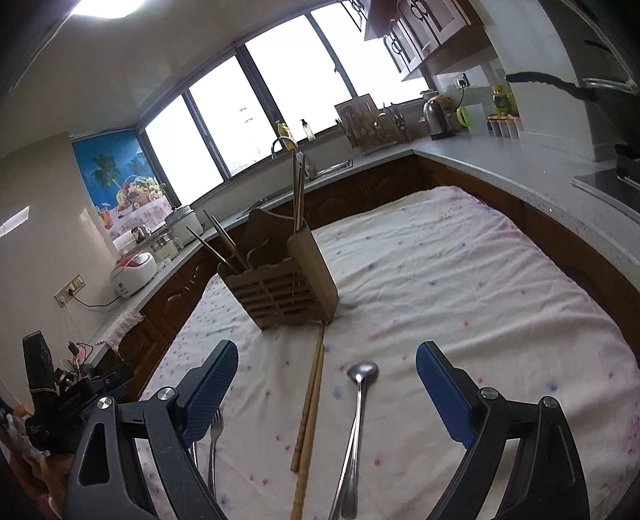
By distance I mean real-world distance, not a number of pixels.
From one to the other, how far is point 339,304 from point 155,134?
105.48 inches

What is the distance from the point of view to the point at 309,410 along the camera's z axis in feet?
0.796

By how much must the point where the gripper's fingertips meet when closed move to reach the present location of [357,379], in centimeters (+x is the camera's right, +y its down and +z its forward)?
(3.6, 7.9, 12.3)

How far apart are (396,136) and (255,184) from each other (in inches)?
46.34

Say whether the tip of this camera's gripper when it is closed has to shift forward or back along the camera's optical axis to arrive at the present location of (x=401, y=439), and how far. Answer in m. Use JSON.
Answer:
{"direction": "forward", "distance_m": 0.046}

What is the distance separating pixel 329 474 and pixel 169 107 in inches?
109.59

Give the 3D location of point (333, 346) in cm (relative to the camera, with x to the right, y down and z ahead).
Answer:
(1.2, 9.5, 31.7)

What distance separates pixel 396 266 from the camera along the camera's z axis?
1.327 feet

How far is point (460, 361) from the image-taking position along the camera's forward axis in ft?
0.696

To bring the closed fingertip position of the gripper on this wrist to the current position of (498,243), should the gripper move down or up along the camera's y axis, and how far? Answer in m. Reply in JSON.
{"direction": "up", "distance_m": 0.086}

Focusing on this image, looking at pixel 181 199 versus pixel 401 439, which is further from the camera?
pixel 181 199

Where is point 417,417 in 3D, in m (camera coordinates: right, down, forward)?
(0.085, 0.131, 0.186)

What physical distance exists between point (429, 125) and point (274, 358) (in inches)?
55.24

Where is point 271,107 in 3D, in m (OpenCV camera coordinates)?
(-0.438, -1.374, 1.662)

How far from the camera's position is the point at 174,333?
110.4 centimetres

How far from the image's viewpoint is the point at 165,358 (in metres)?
0.479

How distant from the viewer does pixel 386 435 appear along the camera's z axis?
0.186m

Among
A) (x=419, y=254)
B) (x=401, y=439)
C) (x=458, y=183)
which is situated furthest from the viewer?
(x=458, y=183)

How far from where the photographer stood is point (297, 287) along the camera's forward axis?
339 mm

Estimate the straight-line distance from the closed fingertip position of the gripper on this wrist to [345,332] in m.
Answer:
0.207

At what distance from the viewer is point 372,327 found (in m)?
0.316

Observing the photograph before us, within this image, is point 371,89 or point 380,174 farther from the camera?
point 371,89

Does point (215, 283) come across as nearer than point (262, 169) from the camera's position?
Yes

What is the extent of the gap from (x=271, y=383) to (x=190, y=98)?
2501mm

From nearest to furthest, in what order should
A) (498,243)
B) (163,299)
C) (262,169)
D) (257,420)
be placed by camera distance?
(257,420)
(498,243)
(163,299)
(262,169)

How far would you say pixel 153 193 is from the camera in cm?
187.7

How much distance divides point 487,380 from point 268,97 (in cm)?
221.3
